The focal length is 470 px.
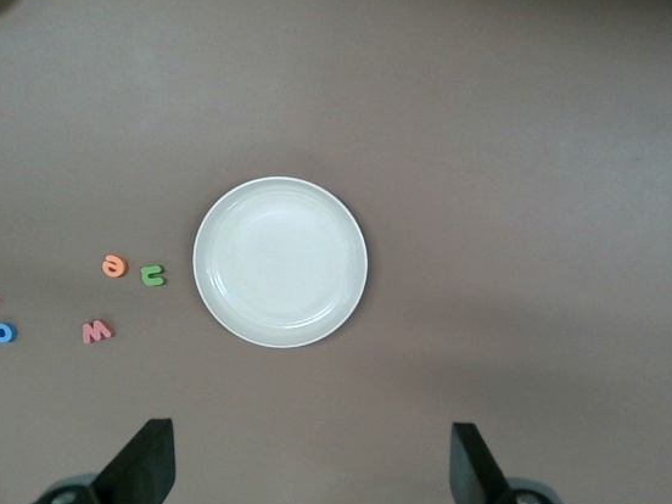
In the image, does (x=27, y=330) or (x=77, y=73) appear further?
(x=27, y=330)

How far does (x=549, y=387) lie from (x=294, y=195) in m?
0.39

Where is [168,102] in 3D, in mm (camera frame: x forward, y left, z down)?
(541, 190, -169)

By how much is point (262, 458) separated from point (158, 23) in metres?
0.53

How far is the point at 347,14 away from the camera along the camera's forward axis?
521mm

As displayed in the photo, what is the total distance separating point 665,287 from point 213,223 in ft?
1.78

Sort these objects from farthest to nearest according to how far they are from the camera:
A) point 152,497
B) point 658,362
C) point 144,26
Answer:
point 658,362 > point 144,26 > point 152,497

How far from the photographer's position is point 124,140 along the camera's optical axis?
1.800ft

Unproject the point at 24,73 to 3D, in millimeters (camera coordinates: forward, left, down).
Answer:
(541, 352, -202)

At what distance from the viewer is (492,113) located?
1.747 feet

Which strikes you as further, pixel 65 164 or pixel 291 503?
pixel 291 503

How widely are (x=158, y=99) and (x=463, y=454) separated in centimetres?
52.7

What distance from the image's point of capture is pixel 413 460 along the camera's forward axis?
1.955 ft

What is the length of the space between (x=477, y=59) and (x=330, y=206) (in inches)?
9.16

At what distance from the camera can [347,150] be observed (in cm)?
54.3

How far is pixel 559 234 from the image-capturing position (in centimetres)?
55.0

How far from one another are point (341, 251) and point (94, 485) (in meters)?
0.45

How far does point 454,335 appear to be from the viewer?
1.873 feet

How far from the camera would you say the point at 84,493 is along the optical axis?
0.11 metres

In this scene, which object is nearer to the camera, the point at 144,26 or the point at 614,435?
the point at 144,26

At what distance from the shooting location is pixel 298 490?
1.992 ft

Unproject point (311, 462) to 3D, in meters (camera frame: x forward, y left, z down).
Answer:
(0.601, 0.032, 0.271)

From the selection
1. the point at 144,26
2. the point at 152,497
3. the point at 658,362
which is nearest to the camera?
the point at 152,497
